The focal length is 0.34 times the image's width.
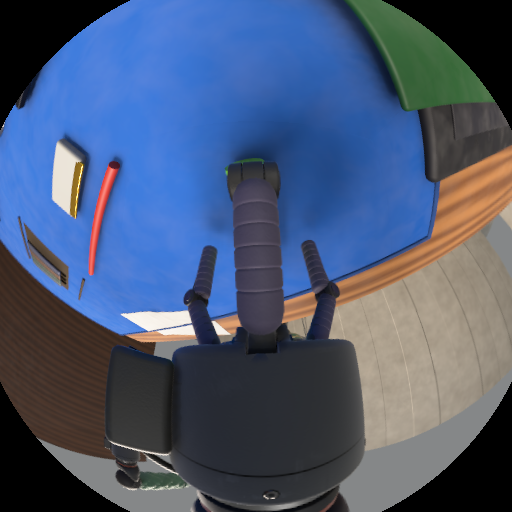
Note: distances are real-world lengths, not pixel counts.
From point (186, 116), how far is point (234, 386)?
14.7 cm

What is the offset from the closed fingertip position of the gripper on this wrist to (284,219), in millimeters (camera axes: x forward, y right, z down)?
(26, 25, -12)

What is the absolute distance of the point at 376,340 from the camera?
136.1 centimetres

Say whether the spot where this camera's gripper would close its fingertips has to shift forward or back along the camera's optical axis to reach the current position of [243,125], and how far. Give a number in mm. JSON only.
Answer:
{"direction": "back", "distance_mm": 36}

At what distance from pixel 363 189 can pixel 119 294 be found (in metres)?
0.439

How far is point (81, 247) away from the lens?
0.174 m

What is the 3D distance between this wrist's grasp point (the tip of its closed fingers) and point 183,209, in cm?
7.3

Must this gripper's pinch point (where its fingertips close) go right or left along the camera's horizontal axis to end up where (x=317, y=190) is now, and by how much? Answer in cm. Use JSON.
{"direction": "right", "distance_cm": 5.1}

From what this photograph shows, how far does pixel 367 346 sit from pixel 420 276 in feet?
3.452

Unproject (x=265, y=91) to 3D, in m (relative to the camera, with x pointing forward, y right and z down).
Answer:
(0.076, 0.006, -0.108)

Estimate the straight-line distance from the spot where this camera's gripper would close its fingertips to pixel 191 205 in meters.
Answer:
0.065

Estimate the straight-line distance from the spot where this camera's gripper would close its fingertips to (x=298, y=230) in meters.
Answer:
0.054

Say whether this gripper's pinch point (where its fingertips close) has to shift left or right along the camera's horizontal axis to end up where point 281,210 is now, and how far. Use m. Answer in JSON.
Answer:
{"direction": "right", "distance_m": 0.021}

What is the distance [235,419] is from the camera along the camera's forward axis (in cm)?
2.7

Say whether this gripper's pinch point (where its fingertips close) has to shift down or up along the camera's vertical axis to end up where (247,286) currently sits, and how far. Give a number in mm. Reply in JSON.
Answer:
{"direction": "down", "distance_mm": 30}

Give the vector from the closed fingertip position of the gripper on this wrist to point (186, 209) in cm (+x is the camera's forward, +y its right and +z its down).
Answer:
(1.5, -6.5, -2.1)

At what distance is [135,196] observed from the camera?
0.129m

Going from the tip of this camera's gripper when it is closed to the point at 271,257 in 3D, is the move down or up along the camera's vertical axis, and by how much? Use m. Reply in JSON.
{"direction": "down", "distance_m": 0.022}

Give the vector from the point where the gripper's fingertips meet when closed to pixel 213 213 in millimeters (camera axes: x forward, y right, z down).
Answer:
(19, -40, -17)

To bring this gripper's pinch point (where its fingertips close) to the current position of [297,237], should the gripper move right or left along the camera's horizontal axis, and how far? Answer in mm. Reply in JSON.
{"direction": "right", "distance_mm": 41}
